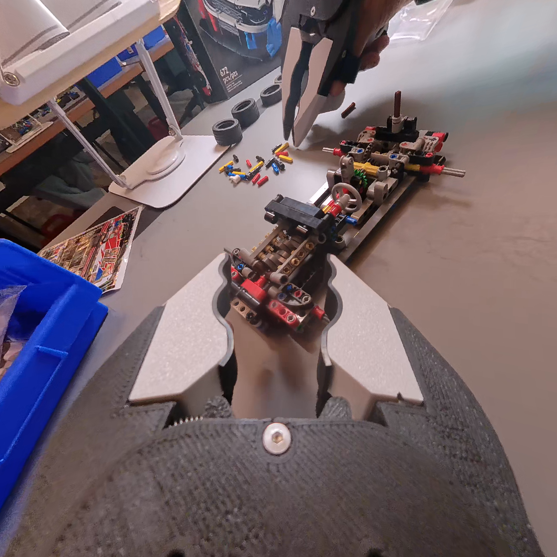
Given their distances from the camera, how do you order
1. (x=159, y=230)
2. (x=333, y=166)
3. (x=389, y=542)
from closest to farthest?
(x=389, y=542) → (x=333, y=166) → (x=159, y=230)

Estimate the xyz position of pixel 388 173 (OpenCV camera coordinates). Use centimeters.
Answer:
(9.2, -8.8, 19.6)

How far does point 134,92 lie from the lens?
7.422 ft

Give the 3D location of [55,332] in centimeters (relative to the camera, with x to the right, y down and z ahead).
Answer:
(-18.5, 4.4, 19.6)

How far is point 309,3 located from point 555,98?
237 millimetres

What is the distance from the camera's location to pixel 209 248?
0.847 ft

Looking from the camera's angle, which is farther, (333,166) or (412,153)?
(333,166)

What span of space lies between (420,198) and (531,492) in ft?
0.618

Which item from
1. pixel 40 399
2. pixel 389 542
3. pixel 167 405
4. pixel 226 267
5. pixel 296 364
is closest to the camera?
pixel 389 542

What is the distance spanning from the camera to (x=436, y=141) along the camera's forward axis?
7.55 inches

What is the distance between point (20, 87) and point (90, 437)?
34.7cm

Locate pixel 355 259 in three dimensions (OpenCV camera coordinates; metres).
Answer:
(0.063, -0.016, 0.190)

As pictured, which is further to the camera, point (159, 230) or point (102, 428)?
point (159, 230)

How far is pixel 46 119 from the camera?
1.175 metres

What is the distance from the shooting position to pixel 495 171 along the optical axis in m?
0.189

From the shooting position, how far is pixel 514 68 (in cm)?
24.4

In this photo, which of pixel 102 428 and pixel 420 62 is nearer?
pixel 102 428

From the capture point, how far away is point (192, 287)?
0.103m

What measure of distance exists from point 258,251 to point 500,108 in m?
0.271

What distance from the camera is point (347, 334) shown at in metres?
0.080

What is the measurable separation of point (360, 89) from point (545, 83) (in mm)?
193

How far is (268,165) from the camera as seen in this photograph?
0.301m

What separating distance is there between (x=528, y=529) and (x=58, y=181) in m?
2.177
